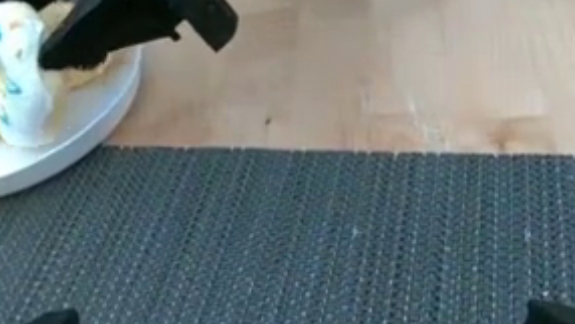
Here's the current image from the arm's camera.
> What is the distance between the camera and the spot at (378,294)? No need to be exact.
29 cm.
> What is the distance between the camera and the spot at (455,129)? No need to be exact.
36 cm.
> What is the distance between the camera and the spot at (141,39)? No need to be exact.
35 cm.
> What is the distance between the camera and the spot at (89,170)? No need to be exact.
39 cm.
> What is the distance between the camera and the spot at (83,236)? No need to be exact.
35 cm.
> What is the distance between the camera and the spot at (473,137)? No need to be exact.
36 cm.
